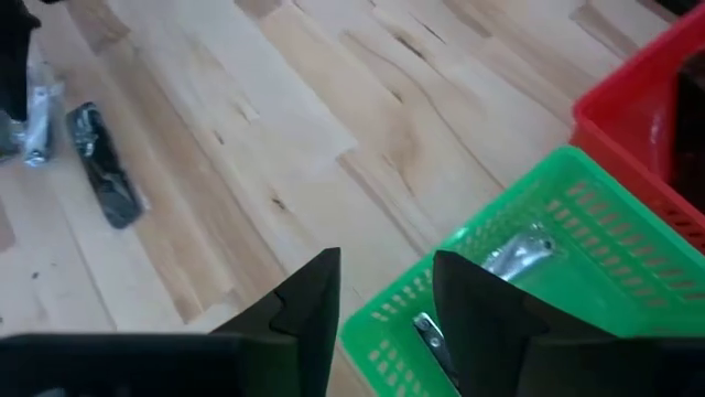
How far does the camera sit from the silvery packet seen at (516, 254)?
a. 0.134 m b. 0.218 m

b

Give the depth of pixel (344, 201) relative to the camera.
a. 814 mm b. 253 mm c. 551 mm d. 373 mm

b

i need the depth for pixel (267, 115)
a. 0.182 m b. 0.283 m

b

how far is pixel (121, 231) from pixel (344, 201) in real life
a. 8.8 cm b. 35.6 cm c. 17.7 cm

c

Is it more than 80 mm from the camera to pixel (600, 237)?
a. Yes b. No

a

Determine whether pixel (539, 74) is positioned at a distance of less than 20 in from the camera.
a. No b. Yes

b

